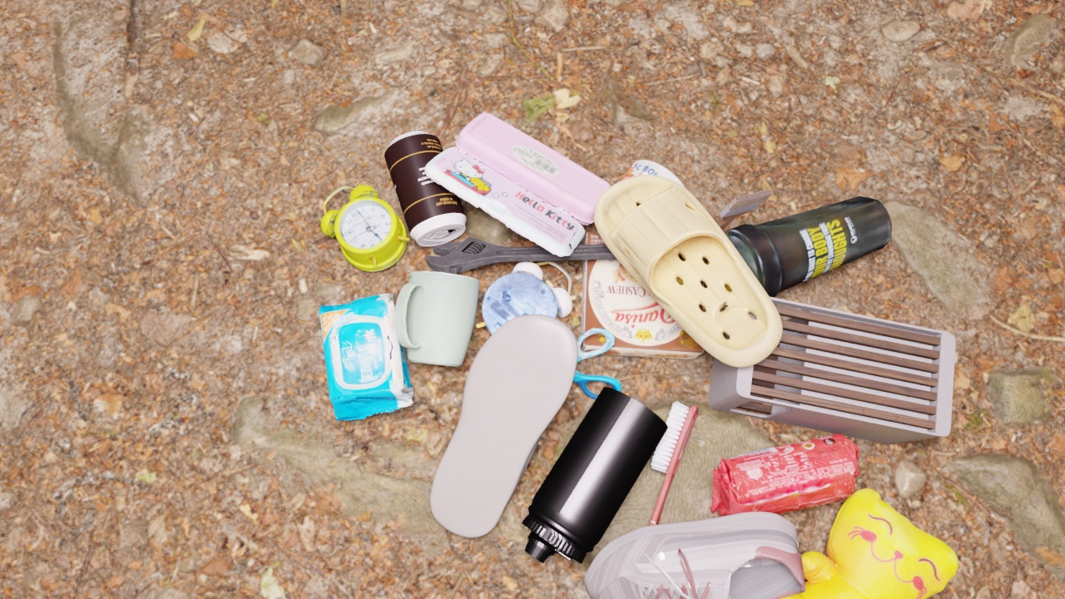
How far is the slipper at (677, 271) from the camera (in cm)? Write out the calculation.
Edge pixels: (617, 183), (766, 358)
Physical span parallel to the image plane ≈ 24.7 cm
Apparent span = sqrt((766 - 617)^2 + (358 - 183)^2) = 230 px
Focal length ≈ 760 px
Distance = focal length * physical span / apparent span = 760 * 24.7 / 230 = 81.6 cm
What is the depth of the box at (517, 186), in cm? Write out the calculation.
Edge pixels: (438, 154), (581, 241)
Physical span parallel to the image plane ≈ 20.2 cm
Apparent span = sqrt((581 - 438)^2 + (241 - 154)^2) = 167 px
Distance = focal length * physical span / apparent span = 760 * 20.2 / 167 = 91.9 cm
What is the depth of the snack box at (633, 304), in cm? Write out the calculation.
Edge pixels: (584, 261), (679, 358)
Physical span parallel to the image plane ≈ 16.4 cm
Apparent span = sqrt((679 - 584)^2 + (358 - 261)^2) = 136 px
Distance = focal length * physical span / apparent span = 760 * 16.4 / 136 = 91.6 cm
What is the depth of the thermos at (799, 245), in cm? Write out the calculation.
Edge pixels: (747, 264), (882, 203)
Physical span parallel to the image plane ≈ 17.8 cm
Apparent span = sqrt((882 - 747)^2 + (264 - 203)^2) = 148 px
Distance = focal length * physical span / apparent span = 760 * 17.8 / 148 = 91.4 cm
